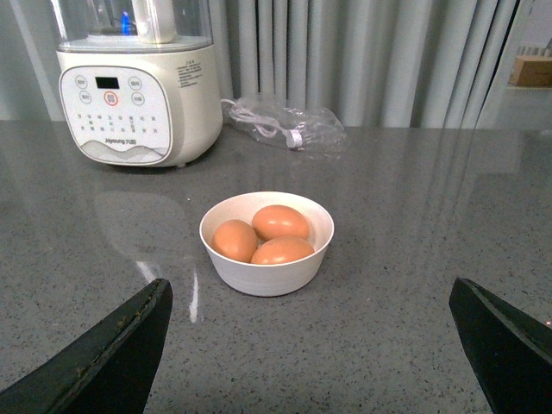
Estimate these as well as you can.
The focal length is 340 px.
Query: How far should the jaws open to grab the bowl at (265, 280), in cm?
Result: Probably around 11.0 cm.
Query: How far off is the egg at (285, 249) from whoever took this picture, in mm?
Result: The camera is 283 mm from the egg at (285, 249).
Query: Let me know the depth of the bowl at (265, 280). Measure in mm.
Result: Its depth is about 275 mm.
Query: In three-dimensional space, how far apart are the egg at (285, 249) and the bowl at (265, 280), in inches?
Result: About 1.2 in, straight-line.
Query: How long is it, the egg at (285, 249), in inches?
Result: Looks like 1.9 in.
